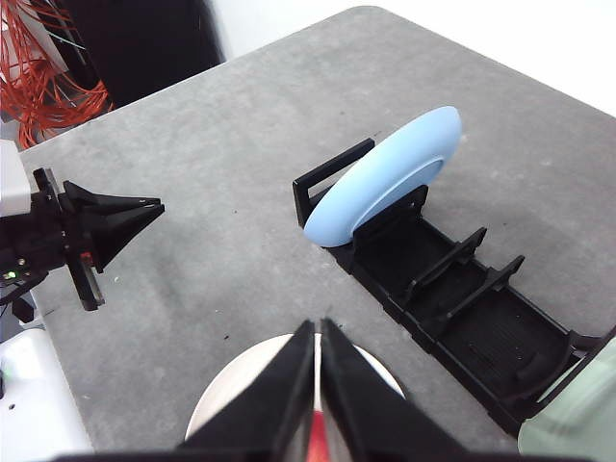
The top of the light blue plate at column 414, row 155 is 196 mm above the table.
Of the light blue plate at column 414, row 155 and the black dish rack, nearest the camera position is the light blue plate.
